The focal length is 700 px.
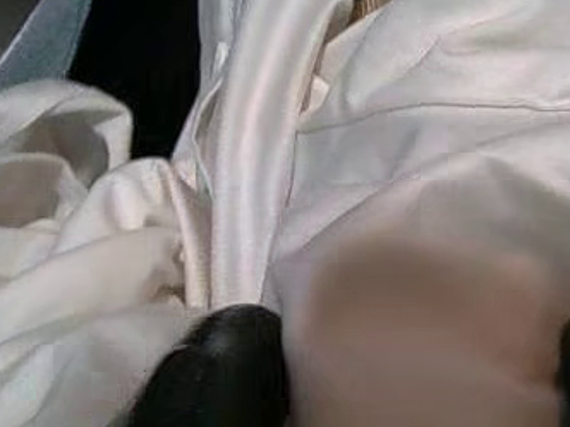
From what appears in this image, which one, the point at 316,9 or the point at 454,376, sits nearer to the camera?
the point at 454,376

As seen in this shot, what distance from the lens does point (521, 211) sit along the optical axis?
0.09 m

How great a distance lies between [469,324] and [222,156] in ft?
0.24

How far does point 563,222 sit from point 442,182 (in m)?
0.02

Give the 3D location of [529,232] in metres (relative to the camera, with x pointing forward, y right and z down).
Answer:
(0.095, 0.034, 0.003)

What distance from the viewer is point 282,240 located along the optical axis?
0.13m

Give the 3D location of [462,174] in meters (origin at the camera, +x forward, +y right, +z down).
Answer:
(0.095, 0.024, -0.005)

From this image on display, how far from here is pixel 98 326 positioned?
4.64 inches

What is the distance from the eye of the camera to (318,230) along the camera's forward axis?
0.368ft

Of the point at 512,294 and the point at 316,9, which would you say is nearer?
the point at 512,294

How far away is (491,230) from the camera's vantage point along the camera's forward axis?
96 mm

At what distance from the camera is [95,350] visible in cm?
11.2

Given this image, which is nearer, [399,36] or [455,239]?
[455,239]

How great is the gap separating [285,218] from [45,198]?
9.1cm

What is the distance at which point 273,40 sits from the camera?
16.3 cm

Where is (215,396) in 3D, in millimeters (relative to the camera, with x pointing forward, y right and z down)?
(78, -8, 20)

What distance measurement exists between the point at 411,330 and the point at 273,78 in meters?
0.08

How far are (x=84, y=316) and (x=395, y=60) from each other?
0.08 meters

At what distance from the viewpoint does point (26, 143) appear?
0.21 meters

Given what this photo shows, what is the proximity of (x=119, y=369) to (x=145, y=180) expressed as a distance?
70 millimetres

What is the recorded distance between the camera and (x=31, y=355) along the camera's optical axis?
115 mm
